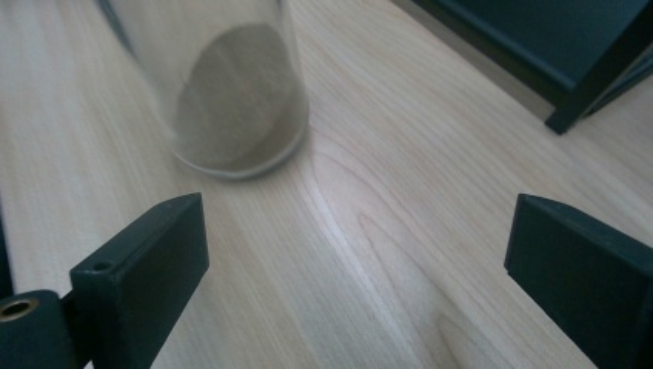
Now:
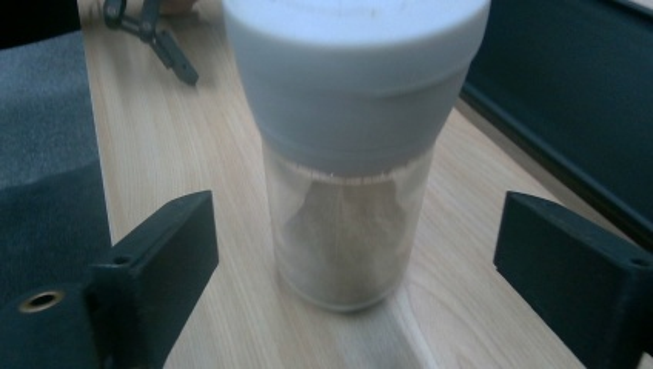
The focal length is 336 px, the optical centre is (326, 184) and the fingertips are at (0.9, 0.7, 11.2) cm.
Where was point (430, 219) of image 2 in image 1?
[339, 93]
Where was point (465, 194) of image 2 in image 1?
[380, 69]
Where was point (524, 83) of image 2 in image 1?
out of view
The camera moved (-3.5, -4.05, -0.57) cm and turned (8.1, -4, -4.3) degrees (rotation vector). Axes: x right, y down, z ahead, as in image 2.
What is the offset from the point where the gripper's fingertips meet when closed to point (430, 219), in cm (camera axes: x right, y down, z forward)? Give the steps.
Same point in image 1: (339, 93)
Lens distortion: small
Corrected for the turn = (339, 93) rotated by (-8.1, 4, 4.3) degrees = (367, 144)
Parallax in y = 144 - 219 = -75 px
Pixels from centre = 144 - 184 = -40 px
Depth = (focal length * move down - pixels from centre * move ahead) / parallax = (336 * (-4.05) - (-40) * (-0.57)) / (-75) = (-1360.8 - 22.8) / (-75) = -1383.6 / (-75) = 18.4 cm
Right of the camera = (x - centre x) * depth / focal length = (430 - 326) * 18.4 / 336 = 5.7 cm
Down from the camera = (y - centre y) * depth / focal length = (219 - 184) * 18.4 / 336 = 1.9 cm
From the fingertips = (right, down, depth) - fingertips = (5.7, 1.9, 18.4) - (0.9, 0.7, 11.2) = (4.8, 1.2, 7.2) cm
Between the fingers? no
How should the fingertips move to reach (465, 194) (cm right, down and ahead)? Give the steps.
Same point in image 1: (380, 69)
Lens distortion: small
Corrected for the turn = (380, 69) rotated by (-8.1, 4, 4.3) degrees = (409, 124)
Parallax in y = 124 - 194 = -70 px
Pixels from centre = 124 - 184 = -60 px
Depth = (focal length * move down - pixels from centre * move ahead) / parallax = (336 * (-4.05) - (-60) * (-0.57)) / (-70) = (-1360.8 - 34.2) / (-70) = -1395 / (-70) = 19.9 cm
Right of the camera = (x - centre x) * depth / focal length = (465 - 326) * 19.9 / 336 = 8.2 cm
Down from the camera = (y - centre y) * depth / focal length = (194 - 184) * 19.9 / 336 = 0.6 cm
From the fingertips = (right, down, depth) - fingertips = (8.2, 0.6, 19.9) - (0.9, 0.7, 11.2) = (7.3, -0.1, 8.7) cm
Between the fingers? no
